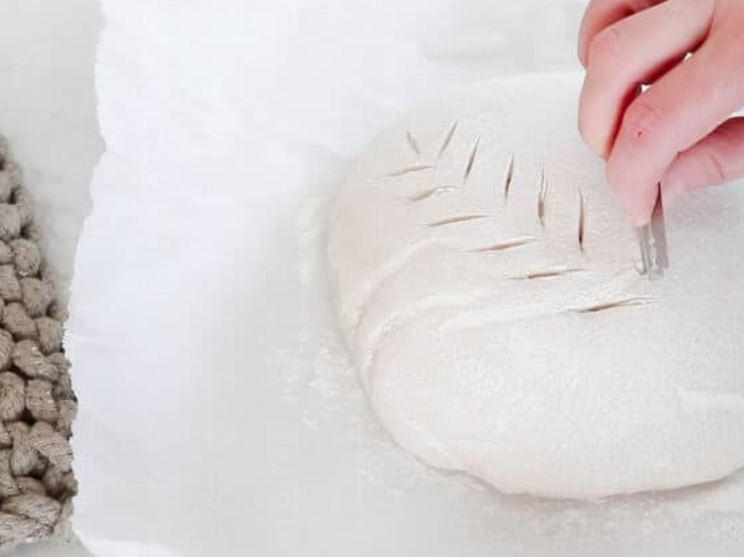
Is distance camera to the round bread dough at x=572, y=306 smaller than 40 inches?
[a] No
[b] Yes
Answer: [b] Yes
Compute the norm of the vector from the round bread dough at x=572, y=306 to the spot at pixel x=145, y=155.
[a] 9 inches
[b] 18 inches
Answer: [a] 9 inches
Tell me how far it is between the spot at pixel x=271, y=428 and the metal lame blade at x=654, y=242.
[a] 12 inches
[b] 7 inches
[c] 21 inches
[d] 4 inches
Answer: [b] 7 inches
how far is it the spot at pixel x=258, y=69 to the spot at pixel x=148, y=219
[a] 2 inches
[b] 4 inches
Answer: [b] 4 inches
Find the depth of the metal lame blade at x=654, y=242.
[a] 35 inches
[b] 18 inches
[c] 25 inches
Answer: [c] 25 inches
